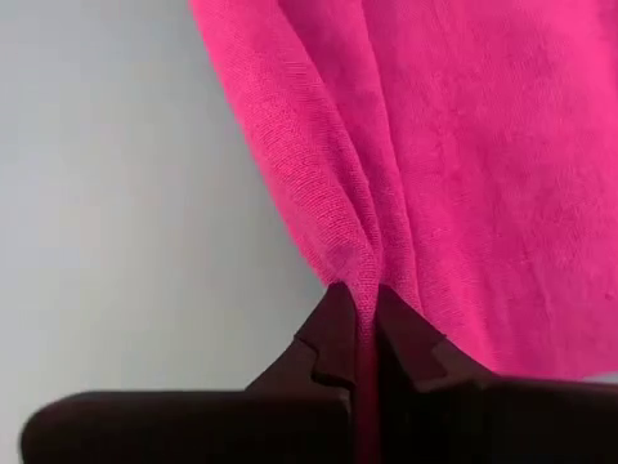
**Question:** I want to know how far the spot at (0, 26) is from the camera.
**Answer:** 168 mm.

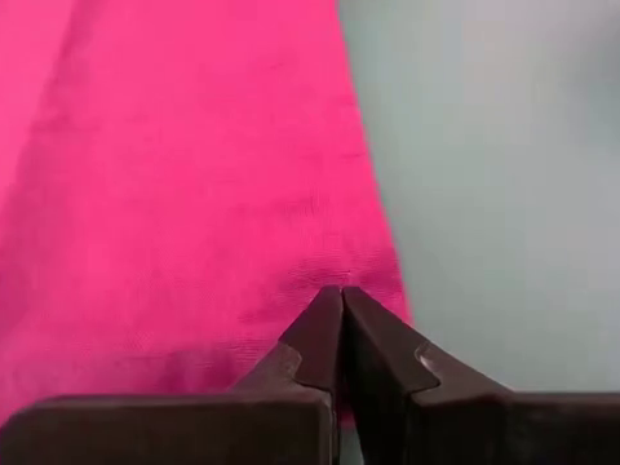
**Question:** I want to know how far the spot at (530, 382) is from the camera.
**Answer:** 109 mm.

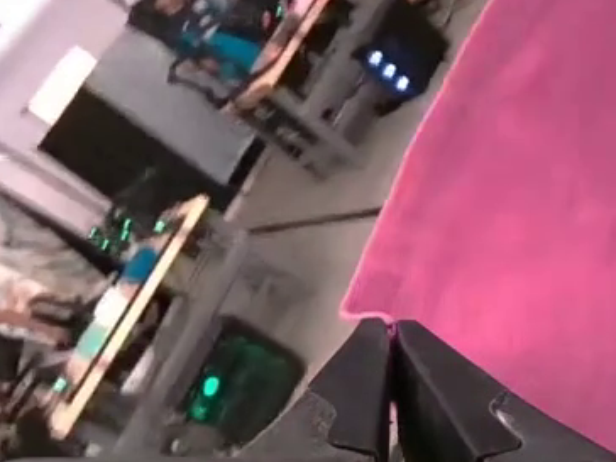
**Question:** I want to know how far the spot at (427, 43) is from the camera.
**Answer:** 3615 mm.

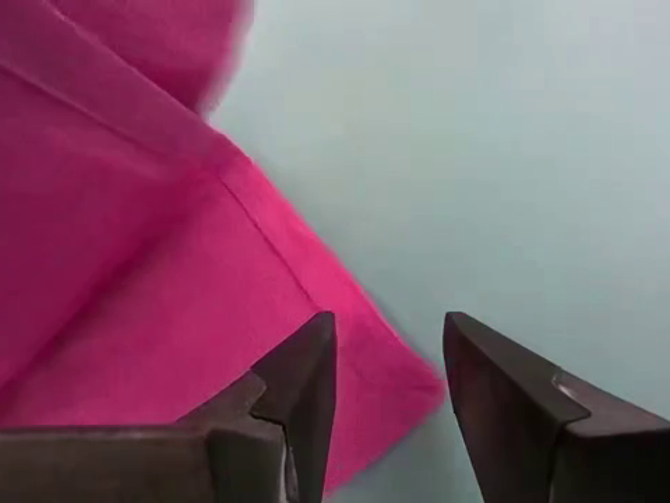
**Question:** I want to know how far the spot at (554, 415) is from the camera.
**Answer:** 59 mm.

